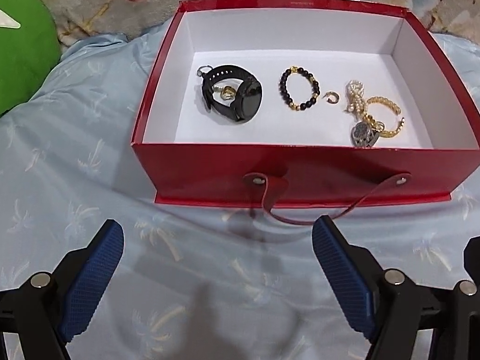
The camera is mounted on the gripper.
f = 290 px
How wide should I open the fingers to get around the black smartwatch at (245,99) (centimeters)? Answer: 6.9
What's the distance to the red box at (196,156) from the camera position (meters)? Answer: 0.209
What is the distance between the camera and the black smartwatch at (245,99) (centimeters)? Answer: 30.2
